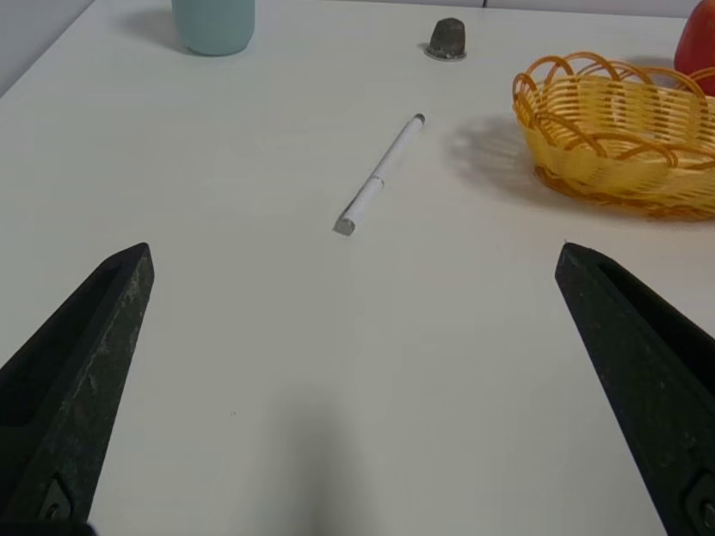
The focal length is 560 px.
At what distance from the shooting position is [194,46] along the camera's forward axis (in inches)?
17.71

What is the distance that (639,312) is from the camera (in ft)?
0.335

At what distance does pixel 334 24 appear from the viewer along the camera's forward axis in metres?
0.526

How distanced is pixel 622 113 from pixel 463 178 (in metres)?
0.116

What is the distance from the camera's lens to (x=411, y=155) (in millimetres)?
365

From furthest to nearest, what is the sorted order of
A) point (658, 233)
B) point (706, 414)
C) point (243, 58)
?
point (243, 58) → point (658, 233) → point (706, 414)

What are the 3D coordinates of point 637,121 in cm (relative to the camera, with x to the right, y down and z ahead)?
(17.9, -9.4, 37.3)

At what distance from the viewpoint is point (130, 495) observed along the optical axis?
7.38 inches

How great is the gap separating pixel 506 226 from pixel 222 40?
28.5 cm

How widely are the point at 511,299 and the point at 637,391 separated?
0.179 metres

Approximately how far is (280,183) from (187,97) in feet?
0.433

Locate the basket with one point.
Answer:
[671, 138]

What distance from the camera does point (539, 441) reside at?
0.721 ft

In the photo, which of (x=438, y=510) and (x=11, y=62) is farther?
(x=11, y=62)

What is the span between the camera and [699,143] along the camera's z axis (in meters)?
0.370

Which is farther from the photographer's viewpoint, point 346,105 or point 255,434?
point 346,105

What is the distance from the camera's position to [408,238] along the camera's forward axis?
303 millimetres

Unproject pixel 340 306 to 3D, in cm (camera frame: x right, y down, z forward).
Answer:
(-0.9, 1.8, 26.2)
